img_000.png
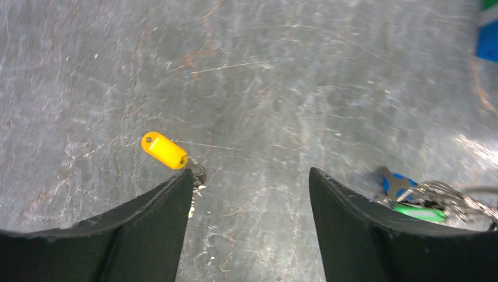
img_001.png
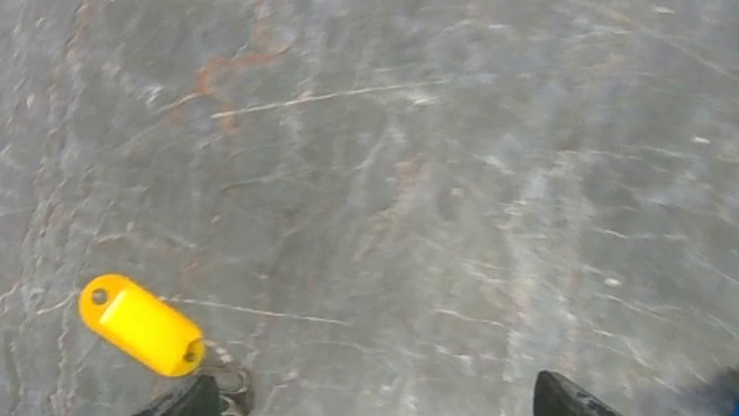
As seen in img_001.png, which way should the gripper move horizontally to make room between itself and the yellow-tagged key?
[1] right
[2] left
1
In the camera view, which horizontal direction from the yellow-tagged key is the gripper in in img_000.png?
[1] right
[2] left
1
